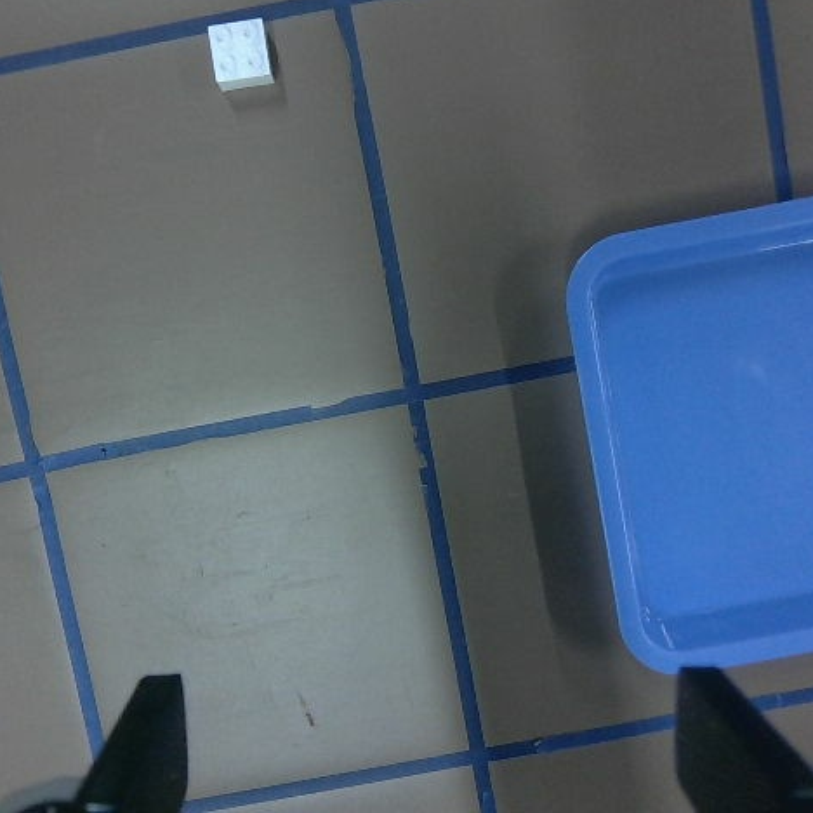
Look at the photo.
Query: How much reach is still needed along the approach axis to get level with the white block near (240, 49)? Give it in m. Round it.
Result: Something like 0.32 m.
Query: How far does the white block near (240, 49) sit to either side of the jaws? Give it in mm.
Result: Looks like 84 mm to the left.
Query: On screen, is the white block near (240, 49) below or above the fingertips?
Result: The white block near (240, 49) appears above the fingertips in the photo.
